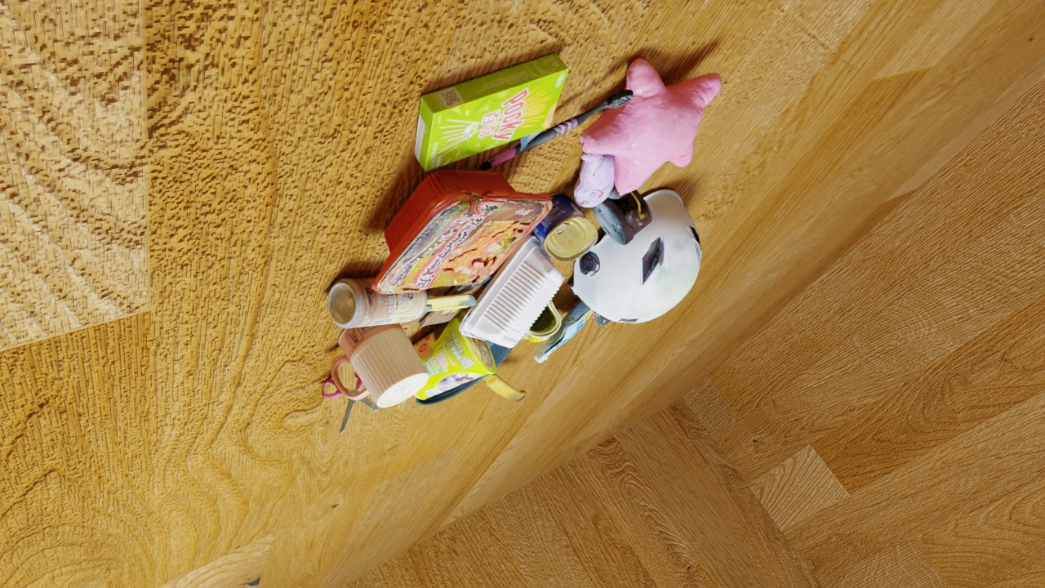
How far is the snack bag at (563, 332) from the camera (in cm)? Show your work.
Endpoints: (586, 305), (540, 363)
True span ≈ 13.6 cm
Apparent span = √((586 − 540)² + (363 − 305)²) = 74 px
Focal length ≈ 750 px
Distance = focal length × true span ÷ apparent span = 750 × 13.6 ÷ 74 = 137.8 cm
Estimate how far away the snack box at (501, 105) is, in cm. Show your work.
Endpoints: (415, 135), (565, 82)
True span ≈ 15.7 cm
Apparent span = √((565 − 415)² + (135 − 82)²) = 159 px
Distance = focal length × true span ÷ apparent span = 750 × 15.7 ÷ 159 = 74.1 cm
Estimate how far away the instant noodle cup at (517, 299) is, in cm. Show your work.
Endpoints: (536, 237), (462, 335)
True span ≈ 17.9 cm
Apparent span = √((536 − 462)² + (335 − 237)²) = 123 px
Distance = focal length × true span ÷ apparent span = 750 × 17.9 ÷ 123 = 109.1 cm
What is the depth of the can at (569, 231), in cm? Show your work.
Endpoints: (551, 196), (594, 244)
True span ≈ 9.1 cm
Apparent span = √((594 − 551)² + (244 − 196)²) = 64 px
Distance = focal length × true span ÷ apparent span = 750 × 9.1 ÷ 64 = 106.6 cm
